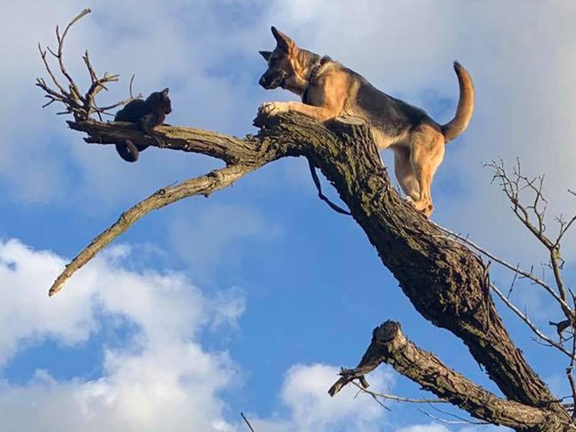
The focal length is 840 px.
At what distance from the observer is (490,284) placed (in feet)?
16.6

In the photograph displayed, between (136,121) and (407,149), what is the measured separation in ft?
8.58

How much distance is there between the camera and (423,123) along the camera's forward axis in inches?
277

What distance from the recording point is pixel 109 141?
5.35 metres

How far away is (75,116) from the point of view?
5.05 meters

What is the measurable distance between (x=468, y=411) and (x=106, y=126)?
110 inches

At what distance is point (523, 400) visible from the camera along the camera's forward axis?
5.20 meters

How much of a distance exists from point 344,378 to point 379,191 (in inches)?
48.1

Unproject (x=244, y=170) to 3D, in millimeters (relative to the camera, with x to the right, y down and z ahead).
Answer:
(-268, -286, 5267)

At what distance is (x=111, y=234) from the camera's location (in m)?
4.56

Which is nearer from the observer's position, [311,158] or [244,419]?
[244,419]

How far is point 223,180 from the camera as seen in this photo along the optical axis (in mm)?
5105

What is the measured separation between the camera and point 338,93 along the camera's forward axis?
277 inches

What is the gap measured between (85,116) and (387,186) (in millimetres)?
1874

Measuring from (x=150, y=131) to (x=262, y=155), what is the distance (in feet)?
2.34

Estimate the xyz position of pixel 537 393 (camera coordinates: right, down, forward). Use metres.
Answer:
(1.57, 1.11, 5.19)

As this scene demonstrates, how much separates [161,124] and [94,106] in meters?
0.44

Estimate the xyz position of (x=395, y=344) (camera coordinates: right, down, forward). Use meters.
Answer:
(0.60, 0.72, 4.68)

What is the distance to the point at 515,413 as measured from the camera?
16.2 ft

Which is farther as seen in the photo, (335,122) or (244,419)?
(335,122)

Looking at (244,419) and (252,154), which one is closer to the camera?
(244,419)
